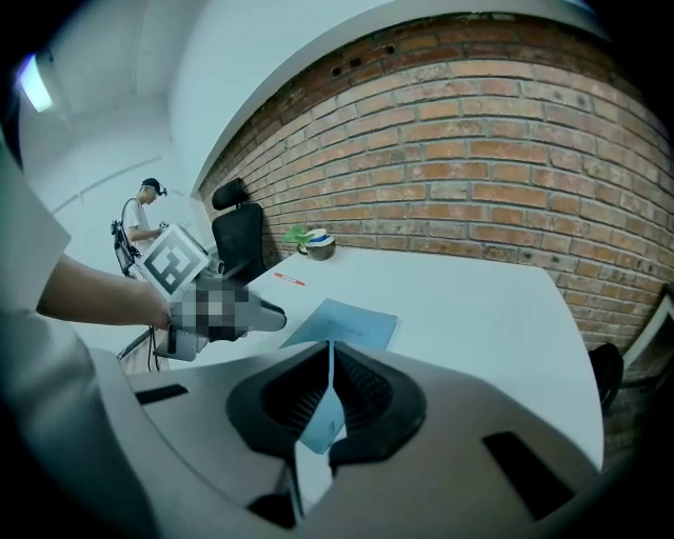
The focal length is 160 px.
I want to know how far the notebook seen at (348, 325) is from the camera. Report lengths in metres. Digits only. 0.257
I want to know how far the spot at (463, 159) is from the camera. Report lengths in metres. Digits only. 0.315
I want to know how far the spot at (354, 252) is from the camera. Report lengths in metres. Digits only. 0.527
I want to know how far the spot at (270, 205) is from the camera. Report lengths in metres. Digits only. 0.896
